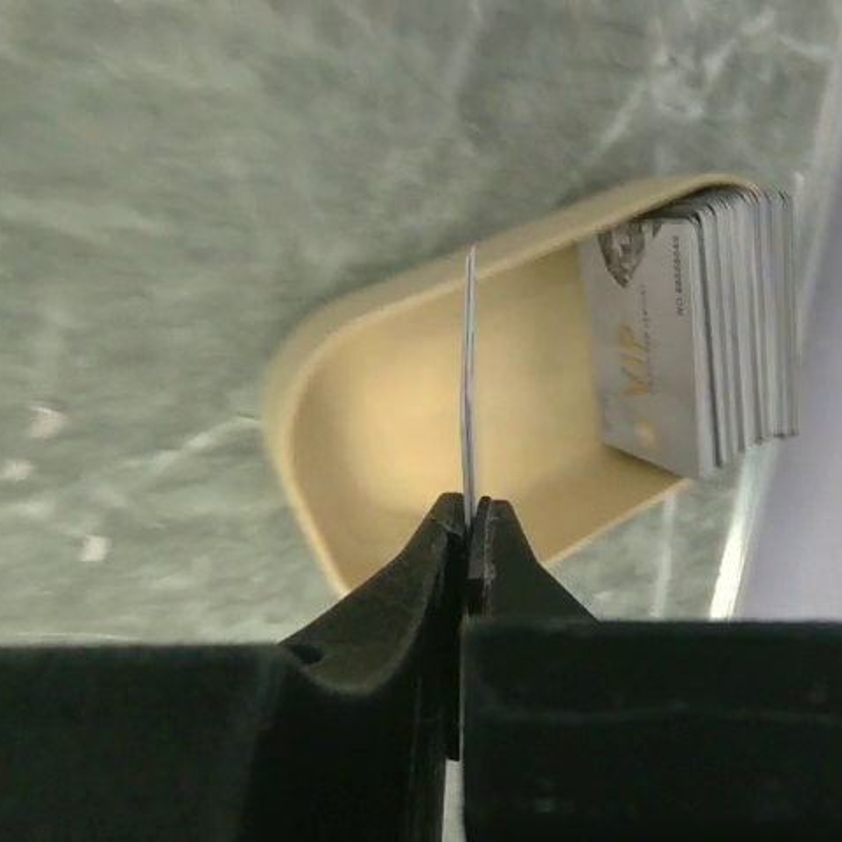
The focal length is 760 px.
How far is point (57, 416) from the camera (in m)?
0.211
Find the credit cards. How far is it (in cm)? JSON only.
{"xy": [699, 335], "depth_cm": 23.7}
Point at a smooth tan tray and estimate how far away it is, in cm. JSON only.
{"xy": [365, 441], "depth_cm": 25.3}
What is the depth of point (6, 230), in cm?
19.5
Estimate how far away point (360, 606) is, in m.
0.089
